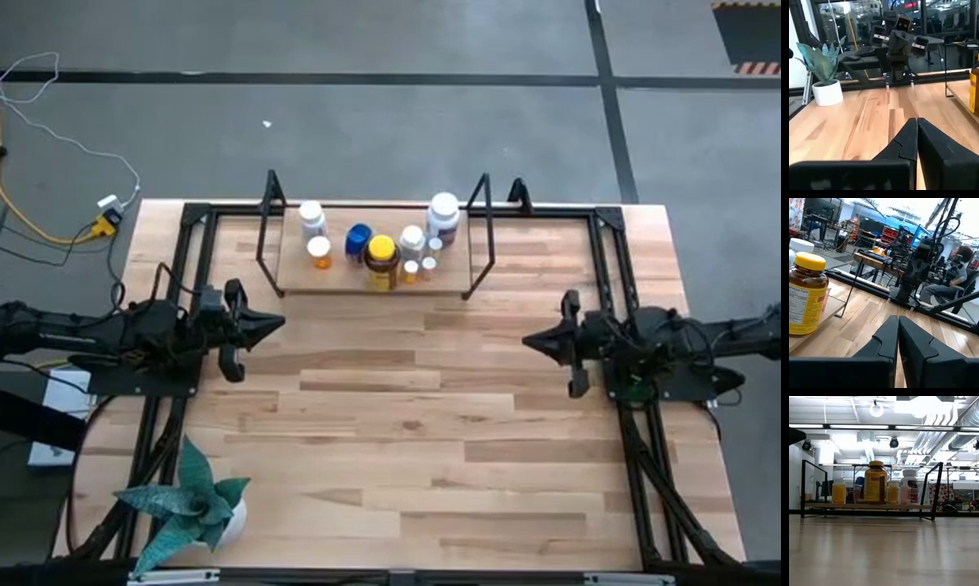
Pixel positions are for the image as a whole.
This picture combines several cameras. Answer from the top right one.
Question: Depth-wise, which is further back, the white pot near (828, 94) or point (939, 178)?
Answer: The white pot near (828, 94)

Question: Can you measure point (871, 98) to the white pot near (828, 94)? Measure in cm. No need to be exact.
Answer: 15 centimetres

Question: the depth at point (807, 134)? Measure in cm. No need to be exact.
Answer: 48 centimetres

